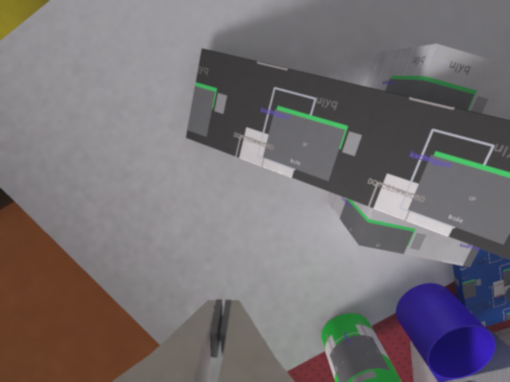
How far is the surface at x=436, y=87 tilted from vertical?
90 deg

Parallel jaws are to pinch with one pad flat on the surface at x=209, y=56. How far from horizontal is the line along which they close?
58 deg

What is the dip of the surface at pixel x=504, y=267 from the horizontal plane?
0 deg

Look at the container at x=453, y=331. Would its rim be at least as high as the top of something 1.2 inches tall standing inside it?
Yep

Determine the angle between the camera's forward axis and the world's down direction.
20 deg

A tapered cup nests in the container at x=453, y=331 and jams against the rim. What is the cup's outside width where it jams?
2.3 inches

